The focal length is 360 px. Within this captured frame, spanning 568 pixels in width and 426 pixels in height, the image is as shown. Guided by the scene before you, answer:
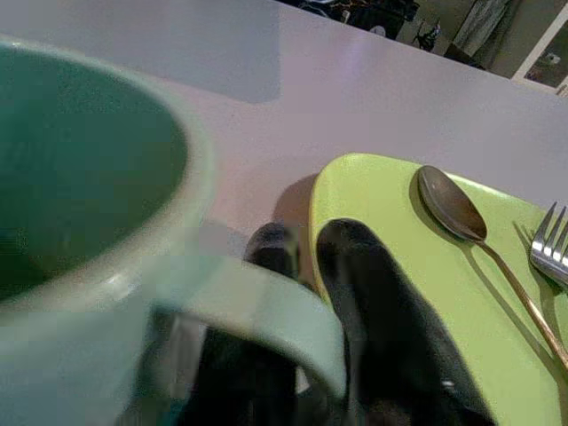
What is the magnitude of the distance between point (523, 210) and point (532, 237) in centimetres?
2.3

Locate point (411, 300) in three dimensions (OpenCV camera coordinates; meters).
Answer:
(0.024, 0.017, 0.069)

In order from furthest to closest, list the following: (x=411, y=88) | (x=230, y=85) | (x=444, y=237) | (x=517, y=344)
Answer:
(x=411, y=88)
(x=230, y=85)
(x=444, y=237)
(x=517, y=344)

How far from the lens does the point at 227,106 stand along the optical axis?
0.842ft

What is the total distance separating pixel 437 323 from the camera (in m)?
0.067

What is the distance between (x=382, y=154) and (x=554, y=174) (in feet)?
0.635

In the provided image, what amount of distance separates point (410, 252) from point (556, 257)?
0.101 metres

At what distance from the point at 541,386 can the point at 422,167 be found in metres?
0.134

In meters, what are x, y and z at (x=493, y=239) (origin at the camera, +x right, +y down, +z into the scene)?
(0.130, 0.018, 0.221)

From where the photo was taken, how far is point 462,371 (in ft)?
0.207

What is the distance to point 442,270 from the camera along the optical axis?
18.9 centimetres

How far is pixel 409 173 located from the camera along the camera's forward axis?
23.1 cm

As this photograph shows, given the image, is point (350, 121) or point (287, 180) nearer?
point (287, 180)

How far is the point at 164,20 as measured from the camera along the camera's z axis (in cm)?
35.3

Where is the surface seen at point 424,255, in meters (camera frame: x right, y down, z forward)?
(0.076, 0.025, 0.193)

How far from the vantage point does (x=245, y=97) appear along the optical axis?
0.275m

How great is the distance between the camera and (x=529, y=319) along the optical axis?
184mm

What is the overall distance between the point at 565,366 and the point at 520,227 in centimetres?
10.0

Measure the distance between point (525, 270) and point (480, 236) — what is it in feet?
0.113

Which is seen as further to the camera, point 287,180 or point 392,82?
point 392,82

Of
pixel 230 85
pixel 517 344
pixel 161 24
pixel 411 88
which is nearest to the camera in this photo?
pixel 517 344

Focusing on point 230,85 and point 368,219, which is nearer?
point 368,219

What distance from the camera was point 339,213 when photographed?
18.7cm
